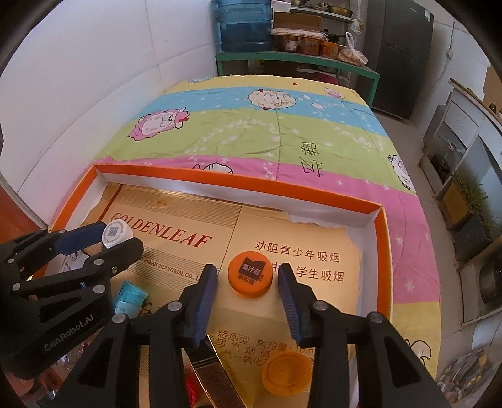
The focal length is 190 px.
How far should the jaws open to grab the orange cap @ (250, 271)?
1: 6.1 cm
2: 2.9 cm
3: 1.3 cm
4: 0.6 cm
2
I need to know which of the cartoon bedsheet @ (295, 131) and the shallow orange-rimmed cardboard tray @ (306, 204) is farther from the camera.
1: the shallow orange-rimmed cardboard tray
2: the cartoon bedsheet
2
